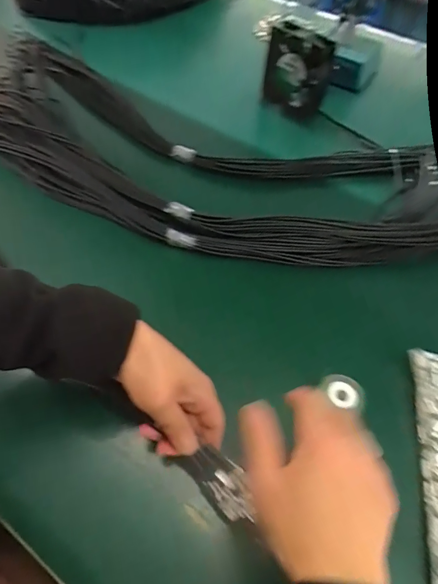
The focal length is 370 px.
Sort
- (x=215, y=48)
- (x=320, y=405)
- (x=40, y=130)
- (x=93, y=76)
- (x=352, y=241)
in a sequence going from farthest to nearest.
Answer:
1. (x=215, y=48)
2. (x=93, y=76)
3. (x=40, y=130)
4. (x=352, y=241)
5. (x=320, y=405)

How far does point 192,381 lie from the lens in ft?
1.023

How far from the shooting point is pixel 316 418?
26.0 centimetres

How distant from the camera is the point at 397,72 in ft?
2.614

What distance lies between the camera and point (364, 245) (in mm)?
485

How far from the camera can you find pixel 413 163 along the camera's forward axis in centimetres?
58.2

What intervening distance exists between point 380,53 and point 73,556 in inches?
39.07

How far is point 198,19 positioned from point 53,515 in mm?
1046

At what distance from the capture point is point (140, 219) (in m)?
0.502

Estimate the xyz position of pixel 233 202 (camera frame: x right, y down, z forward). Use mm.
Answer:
(23, -147, 609)

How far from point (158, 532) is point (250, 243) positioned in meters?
0.354

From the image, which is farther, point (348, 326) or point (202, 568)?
point (348, 326)

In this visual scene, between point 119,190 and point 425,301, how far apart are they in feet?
3.009

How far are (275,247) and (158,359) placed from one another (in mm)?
243

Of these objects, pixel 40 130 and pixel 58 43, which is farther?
pixel 58 43

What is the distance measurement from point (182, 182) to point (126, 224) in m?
0.148

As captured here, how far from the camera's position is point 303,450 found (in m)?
0.244

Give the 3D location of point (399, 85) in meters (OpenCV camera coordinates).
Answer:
(0.399, -0.455, 0.816)

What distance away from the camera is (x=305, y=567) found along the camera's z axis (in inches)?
7.89

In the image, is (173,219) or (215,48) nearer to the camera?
(173,219)

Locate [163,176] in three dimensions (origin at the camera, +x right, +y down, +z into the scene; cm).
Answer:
(-9.3, -19.2, 61.3)

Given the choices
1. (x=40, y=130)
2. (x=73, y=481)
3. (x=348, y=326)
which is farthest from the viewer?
(x=348, y=326)

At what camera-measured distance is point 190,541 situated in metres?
0.404
